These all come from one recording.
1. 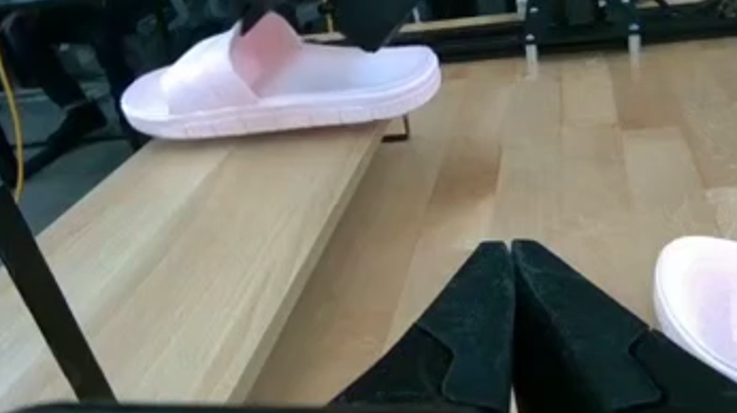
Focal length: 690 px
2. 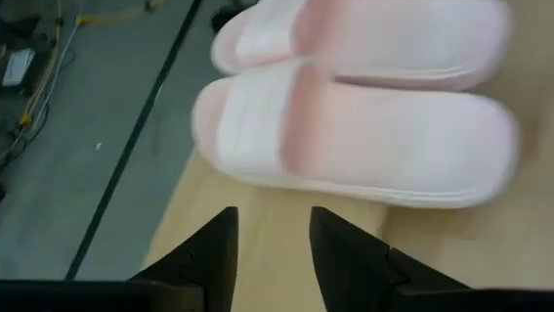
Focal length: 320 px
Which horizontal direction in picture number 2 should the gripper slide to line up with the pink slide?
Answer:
Right.
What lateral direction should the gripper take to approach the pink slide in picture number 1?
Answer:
Left.
